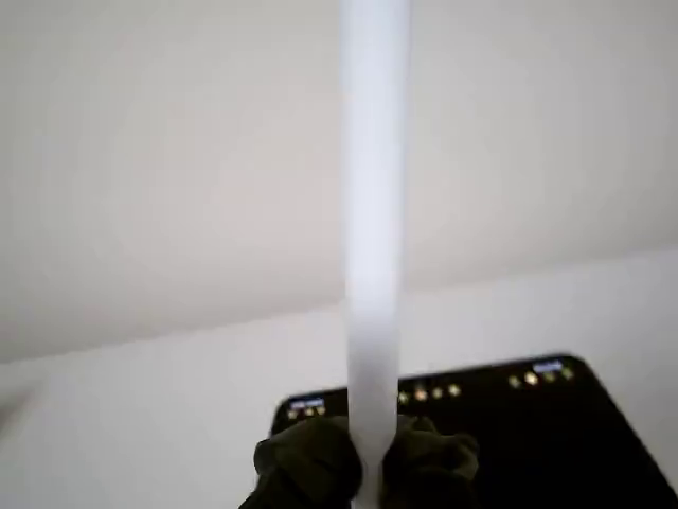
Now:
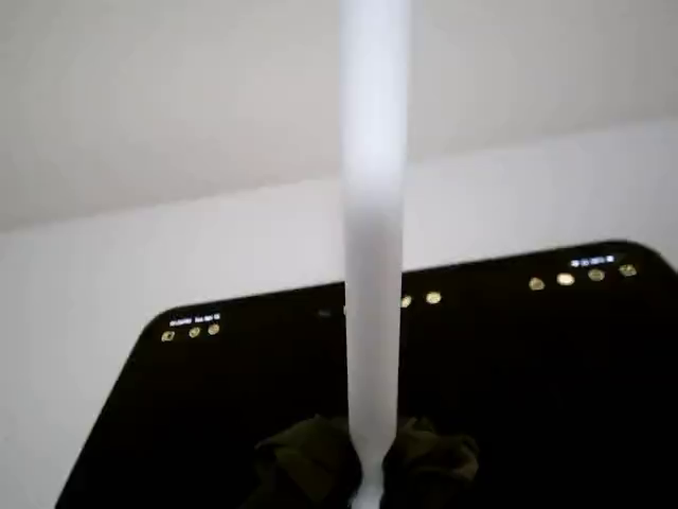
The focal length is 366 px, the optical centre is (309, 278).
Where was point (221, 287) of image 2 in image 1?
[319, 374]
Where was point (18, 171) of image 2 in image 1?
[173, 291]
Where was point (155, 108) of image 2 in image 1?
[270, 254]
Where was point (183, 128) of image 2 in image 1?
[287, 265]
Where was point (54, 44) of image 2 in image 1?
[213, 220]
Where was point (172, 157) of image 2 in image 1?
[277, 281]
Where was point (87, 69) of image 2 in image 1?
[231, 233]
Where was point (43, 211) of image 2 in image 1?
[184, 316]
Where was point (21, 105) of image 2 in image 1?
[185, 252]
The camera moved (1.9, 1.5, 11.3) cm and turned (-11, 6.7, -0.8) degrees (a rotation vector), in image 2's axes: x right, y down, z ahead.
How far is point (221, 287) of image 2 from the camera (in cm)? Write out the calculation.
In image 1: (319, 374)
Lens distortion: small
With the camera's turn undone = (319, 374) rotated by (11, -6.7, 0.8) degrees = (276, 302)
Shift in x = 276 - 221 = 55 px
Pixels from centre = 276 - 309 = -33 px
Depth = (focal length * move right - pixels from centre * move ahead) / shift = (366 * 1.9 - (-33) * 11.3) / 55 = (695.4 - (-372.9)) / 55 = 1068.3 / 55 = 19.4 cm
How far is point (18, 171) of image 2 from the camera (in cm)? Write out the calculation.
In image 1: (173, 291)
Lens distortion: small
With the camera's turn undone = (173, 291) rotated by (11, -6.7, 0.8) degrees = (120, 217)
Shift in x = 120 - 18 = 102 px
Pixels from centre = 120 - 309 = -189 px
Depth = (focal length * move right - pixels from centre * move ahead) / shift = (366 * 1.9 - (-189) * 11.3) / 102 = (695.4 - (-2135.7)) / 102 = 2831.1 / 102 = 27.8 cm
